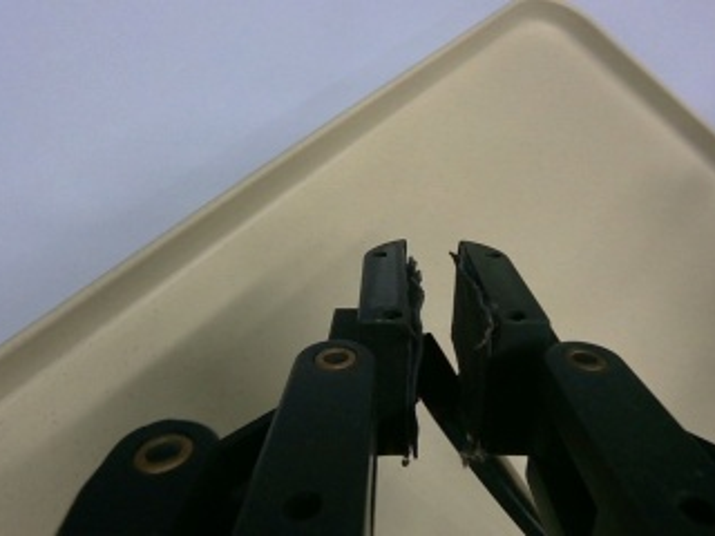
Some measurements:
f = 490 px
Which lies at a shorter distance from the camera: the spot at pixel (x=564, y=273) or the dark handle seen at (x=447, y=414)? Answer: The dark handle seen at (x=447, y=414)
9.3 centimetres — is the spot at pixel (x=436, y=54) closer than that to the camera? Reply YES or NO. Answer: NO
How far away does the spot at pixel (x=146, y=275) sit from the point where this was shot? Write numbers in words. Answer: Fifteen centimetres
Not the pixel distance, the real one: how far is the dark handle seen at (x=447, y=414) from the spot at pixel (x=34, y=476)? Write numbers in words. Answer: Eleven centimetres
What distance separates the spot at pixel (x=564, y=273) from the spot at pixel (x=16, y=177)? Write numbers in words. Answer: Twenty centimetres
